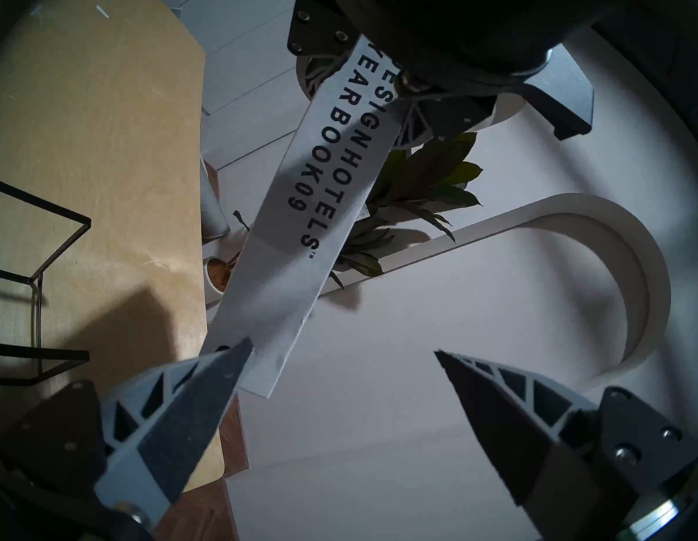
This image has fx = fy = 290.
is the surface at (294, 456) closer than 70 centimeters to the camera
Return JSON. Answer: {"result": false}
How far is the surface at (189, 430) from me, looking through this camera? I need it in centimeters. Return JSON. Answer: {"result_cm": 7}
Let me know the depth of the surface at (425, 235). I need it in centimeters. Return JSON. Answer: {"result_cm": 130}
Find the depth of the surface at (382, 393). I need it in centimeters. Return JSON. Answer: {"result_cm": 131}
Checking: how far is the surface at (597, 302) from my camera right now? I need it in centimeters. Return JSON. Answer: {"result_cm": 114}
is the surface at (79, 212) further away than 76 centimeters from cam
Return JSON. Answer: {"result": false}
